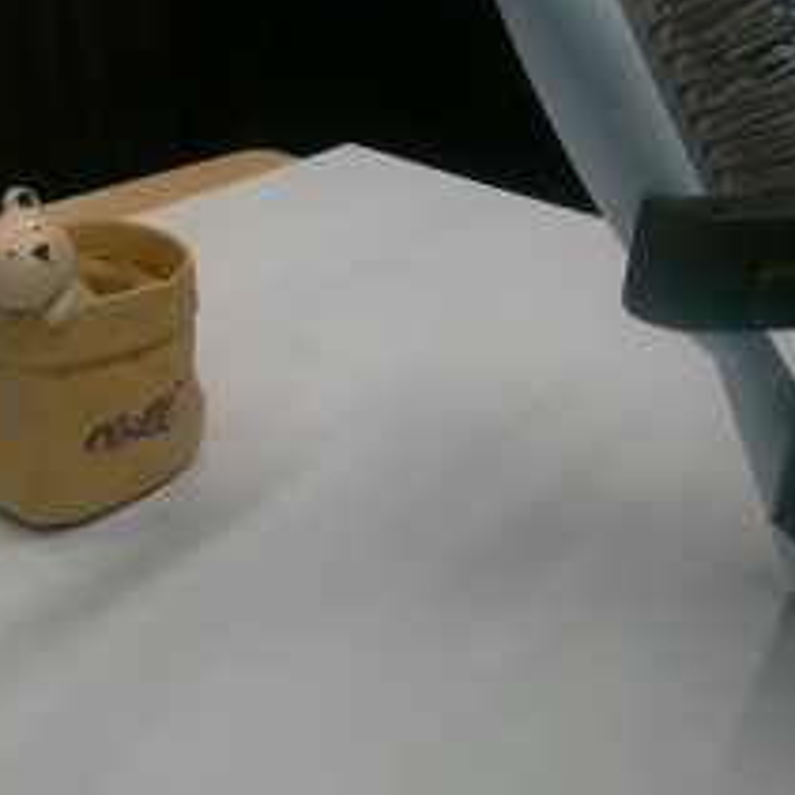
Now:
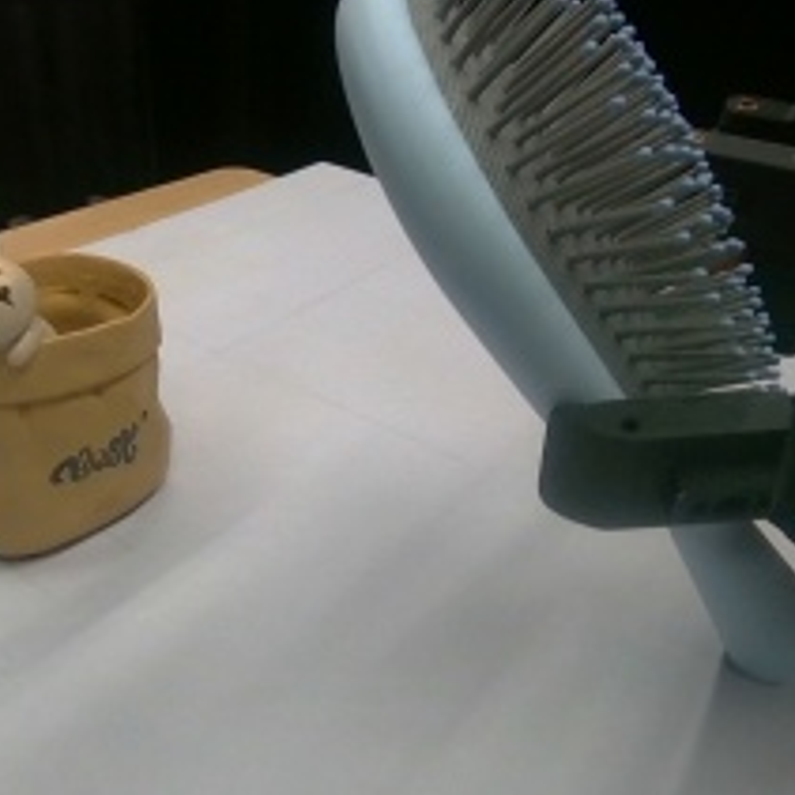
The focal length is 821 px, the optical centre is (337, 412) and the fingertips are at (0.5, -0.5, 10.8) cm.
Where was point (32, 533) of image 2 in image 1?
[65, 501]
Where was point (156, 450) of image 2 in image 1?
[190, 420]
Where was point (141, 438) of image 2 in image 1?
[176, 408]
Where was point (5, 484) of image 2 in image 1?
[39, 450]
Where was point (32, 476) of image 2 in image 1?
[66, 442]
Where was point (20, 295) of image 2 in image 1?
[59, 254]
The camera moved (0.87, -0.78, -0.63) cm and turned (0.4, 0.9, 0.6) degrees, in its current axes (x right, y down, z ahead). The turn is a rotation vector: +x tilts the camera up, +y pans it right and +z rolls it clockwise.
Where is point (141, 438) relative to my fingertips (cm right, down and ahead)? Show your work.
Same point in image 1: (176, 408)
Lens distortion: small
Without the rotation = (176, 408) rotated by (-0.4, -0.9, -0.6) degrees = (163, 415)
Parallax in y = 415 - 438 = -23 px
Pixels from centre = 415 - 412 = 3 px
Depth = (focal length * move down - pixels from centre * move ahead) / parallax = (821 * (-0.78) - 3 * (-0.63)) / (-23) = (-640.38 - (-1.89)) / (-23) = -638.49 / (-23) = 27.8 cm
Right of the camera = (x - centre x) * depth / focal length = (141 - 337) * 27.8 / 821 = -6.6 cm
Down from the camera = (y - centre y) * depth / focal length = (438 - 412) * 27.8 / 821 = 0.9 cm
Offset = (right, down, depth) - fingertips = (-6.6, 0.9, 27.8) - (0.5, -0.5, 10.8) = (-7.1, 1.4, 17.0) cm
Between the fingers? no
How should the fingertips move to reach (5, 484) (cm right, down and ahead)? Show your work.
Same point in image 1: (39, 450)
Lens distortion: small
Without the rotation = (39, 450) rotated by (-0.4, -0.9, -0.6) degrees = (25, 459)
Parallax in y = 459 - 484 = -25 px
Pixels from centre = 459 - 412 = 47 px
Depth = (focal length * move down - pixels from centre * move ahead) / parallax = (821 * (-0.78) - 47 * (-0.63)) / (-25) = (-640.38 - (-29.61)) / (-25) = -610.77 / (-25) = 24.4 cm
Right of the camera = (x - centre x) * depth / focal length = (5 - 337) * 24.4 / 821 = -9.9 cm
Down from the camera = (y - centre y) * depth / focal length = (484 - 412) * 24.4 / 821 = 2.1 cm
Offset = (right, down, depth) - fingertips = (-9.9, 2.1, 24.4) - (0.5, -0.5, 10.8) = (-10.4, 2.6, 13.6) cm
Between the fingers? no
